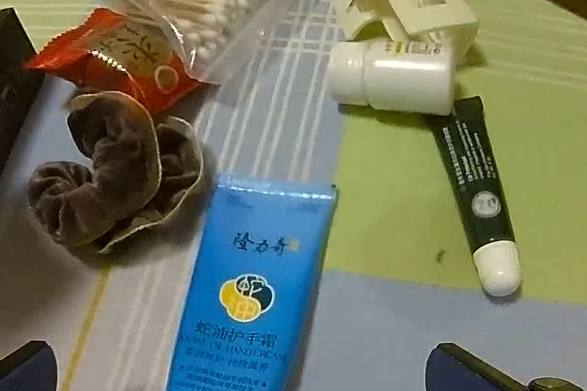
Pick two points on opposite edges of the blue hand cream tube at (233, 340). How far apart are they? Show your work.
Real size ≈ 3.8 cm
Edges: (178, 327), (295, 356)
Size in the image = √((295 - 178)² + (356 - 327)²) = 121 px
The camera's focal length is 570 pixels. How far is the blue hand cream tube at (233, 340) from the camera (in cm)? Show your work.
Distance = focal length × real size / size in the image = 570 × 3.8 / 121 = 17.9 cm
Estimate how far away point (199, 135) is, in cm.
23.4
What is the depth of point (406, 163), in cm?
21.1
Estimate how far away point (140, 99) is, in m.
0.22
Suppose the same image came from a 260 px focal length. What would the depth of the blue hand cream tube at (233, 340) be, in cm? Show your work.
Distance = focal length × real size / size in the image = 260 × 3.8 / 121 = 8.2 cm
